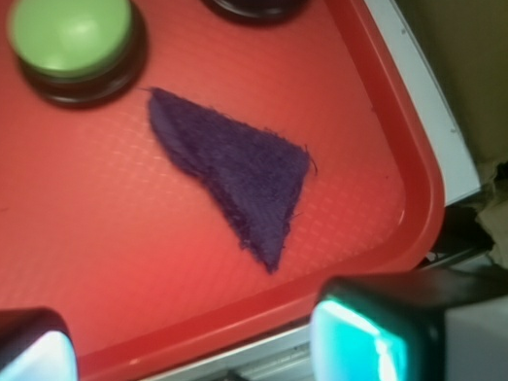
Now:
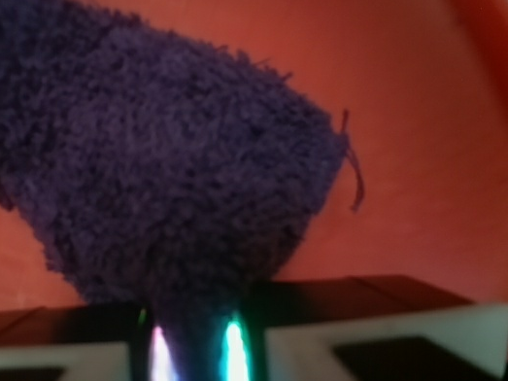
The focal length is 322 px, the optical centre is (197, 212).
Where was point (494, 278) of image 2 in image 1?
[377, 214]
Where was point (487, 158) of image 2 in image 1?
[380, 164]
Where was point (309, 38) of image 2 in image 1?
[308, 107]
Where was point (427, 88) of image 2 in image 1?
[356, 132]
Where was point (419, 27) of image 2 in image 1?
[358, 106]
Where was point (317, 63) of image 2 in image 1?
[310, 117]
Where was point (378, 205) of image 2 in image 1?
[326, 174]
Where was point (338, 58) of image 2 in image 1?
[319, 116]
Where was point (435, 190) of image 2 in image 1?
[352, 173]
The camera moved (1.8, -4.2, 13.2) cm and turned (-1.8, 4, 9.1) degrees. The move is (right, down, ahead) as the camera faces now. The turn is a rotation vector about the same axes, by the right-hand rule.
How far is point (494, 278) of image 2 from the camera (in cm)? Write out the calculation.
Match in image 1: (377, 214)
Lens distortion: too large to triangulate
Estimated depth ~ 8.2 cm
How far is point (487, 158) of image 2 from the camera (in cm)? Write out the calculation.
Match in image 1: (380, 164)
Lens distortion: too large to triangulate
Estimated depth ~ 8.4 cm
